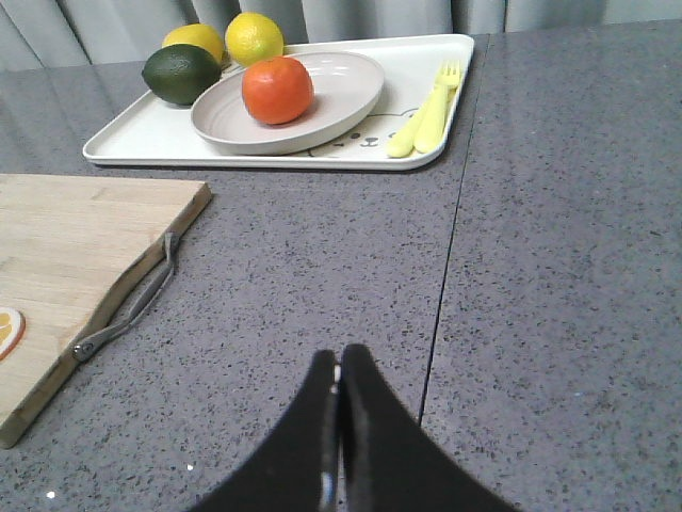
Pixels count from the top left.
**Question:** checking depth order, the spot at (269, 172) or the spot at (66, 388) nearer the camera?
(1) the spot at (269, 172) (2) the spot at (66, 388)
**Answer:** (2) the spot at (66, 388)

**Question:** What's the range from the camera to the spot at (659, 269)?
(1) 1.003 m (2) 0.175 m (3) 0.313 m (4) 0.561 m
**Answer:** (3) 0.313 m

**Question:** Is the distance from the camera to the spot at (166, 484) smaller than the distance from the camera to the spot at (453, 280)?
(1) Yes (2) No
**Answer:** (1) Yes

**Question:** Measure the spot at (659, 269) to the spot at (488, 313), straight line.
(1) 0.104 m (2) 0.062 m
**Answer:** (1) 0.104 m

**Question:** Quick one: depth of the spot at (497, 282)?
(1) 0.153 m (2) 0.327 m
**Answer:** (2) 0.327 m

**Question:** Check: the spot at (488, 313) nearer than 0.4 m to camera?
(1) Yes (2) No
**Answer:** (1) Yes

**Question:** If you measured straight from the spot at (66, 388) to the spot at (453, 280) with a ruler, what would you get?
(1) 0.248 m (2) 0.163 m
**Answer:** (1) 0.248 m

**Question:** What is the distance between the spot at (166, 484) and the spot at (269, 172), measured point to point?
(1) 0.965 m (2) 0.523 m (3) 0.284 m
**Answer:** (3) 0.284 m

